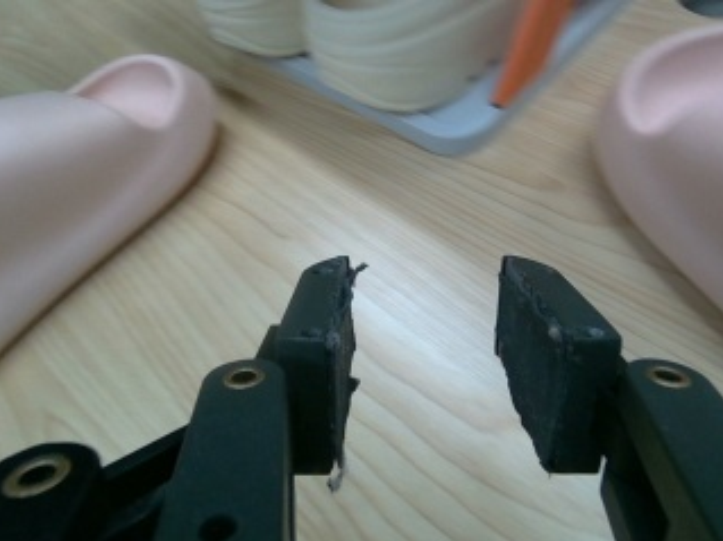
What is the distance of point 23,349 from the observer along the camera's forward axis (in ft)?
0.797

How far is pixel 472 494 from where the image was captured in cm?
16.2

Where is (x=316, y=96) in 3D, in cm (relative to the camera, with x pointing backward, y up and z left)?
(-28.9, 10.2, 2.6)

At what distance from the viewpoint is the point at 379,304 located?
0.680ft

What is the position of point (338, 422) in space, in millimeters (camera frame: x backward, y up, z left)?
(-82, -25, 4)

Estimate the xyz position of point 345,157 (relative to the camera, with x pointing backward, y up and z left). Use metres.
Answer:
(-0.257, 0.059, 0.008)

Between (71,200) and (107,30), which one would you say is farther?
(107,30)

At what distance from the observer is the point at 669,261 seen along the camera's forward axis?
0.608 feet

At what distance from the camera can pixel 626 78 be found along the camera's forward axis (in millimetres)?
188

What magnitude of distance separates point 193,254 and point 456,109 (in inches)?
5.83

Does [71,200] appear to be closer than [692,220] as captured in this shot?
No

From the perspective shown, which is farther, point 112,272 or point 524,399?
point 112,272

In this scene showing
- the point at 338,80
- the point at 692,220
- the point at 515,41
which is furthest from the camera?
the point at 338,80

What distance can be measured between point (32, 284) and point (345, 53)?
7.08 inches

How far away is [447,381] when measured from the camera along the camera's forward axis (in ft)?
0.602

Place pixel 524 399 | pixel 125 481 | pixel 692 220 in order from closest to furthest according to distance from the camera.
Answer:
pixel 125 481 < pixel 524 399 < pixel 692 220

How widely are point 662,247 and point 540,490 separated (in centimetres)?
10.1

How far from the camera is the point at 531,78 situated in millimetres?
232

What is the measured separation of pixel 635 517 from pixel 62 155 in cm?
24.7

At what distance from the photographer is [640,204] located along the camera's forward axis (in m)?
0.183

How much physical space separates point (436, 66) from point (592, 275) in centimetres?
11.5

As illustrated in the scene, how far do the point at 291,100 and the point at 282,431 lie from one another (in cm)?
26.2

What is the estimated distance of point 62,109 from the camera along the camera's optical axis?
23.0 centimetres
